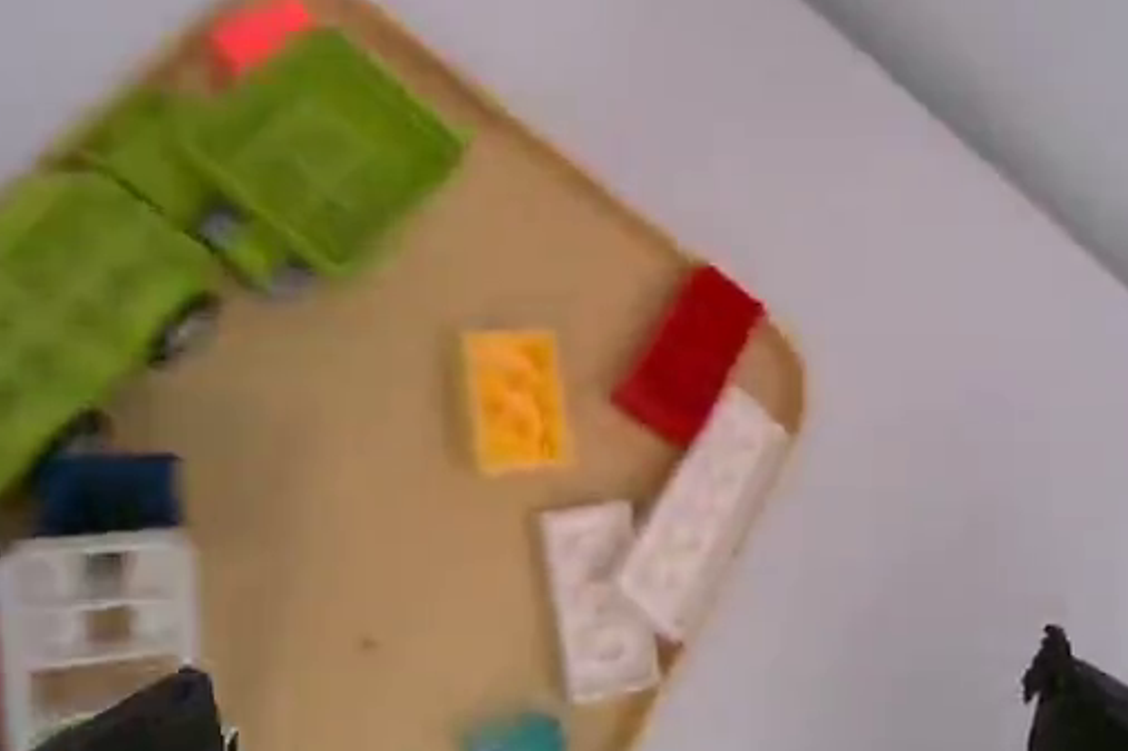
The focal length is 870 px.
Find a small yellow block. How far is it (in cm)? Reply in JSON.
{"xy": [513, 382], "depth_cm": 30.5}
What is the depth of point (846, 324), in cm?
39.4
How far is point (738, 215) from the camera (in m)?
0.387
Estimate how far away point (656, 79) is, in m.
0.389
